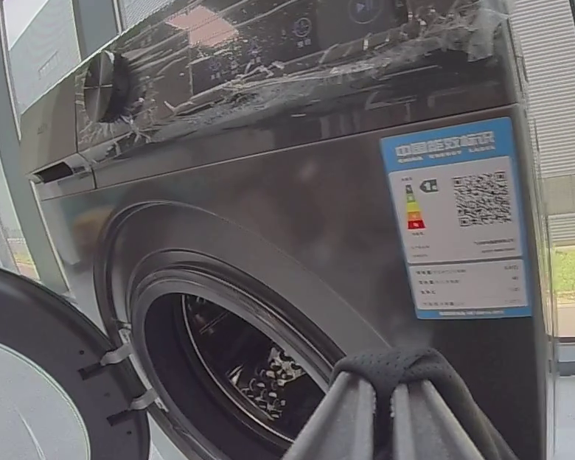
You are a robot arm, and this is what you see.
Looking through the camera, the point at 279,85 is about 20.3 centimeters away.
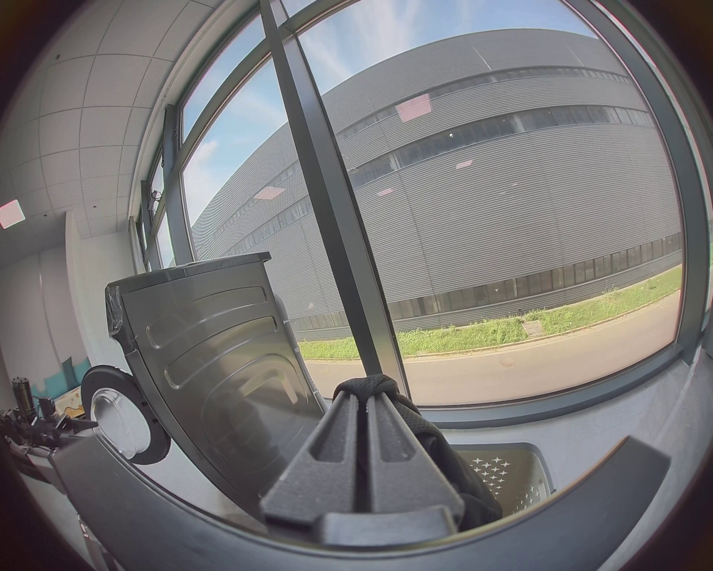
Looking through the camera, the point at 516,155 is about 38.1 centimeters away.
